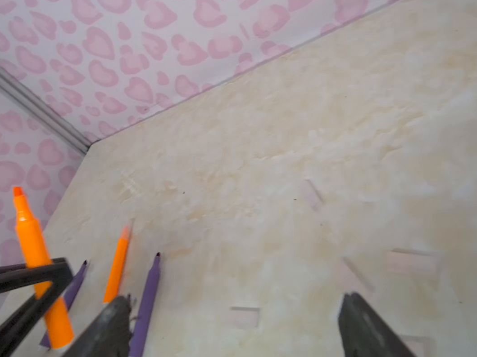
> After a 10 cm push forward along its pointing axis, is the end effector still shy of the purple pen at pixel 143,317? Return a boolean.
true
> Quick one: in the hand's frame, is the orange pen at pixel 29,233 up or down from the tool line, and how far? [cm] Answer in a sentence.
The up/down offset of the orange pen at pixel 29,233 from the tool axis, in the gripper frame, is 7.2 cm down.
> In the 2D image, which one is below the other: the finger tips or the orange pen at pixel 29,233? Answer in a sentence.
The finger tips appear below the orange pen at pixel 29,233 in the 2D image.
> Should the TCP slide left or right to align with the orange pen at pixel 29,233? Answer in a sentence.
The orange pen at pixel 29,233 is positioned to the gripper's left.
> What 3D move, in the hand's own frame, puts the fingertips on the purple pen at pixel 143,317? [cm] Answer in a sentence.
In the gripper's own frame, the offset from the fingertips to the purple pen at pixel 143,317 is 10.6 cm to the left, 25.9 cm down and 17.7 cm forward.
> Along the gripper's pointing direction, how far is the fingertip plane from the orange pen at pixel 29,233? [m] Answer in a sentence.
For the fingertips to be even with the orange pen at pixel 29,233, the arm must advance 0.112 m.
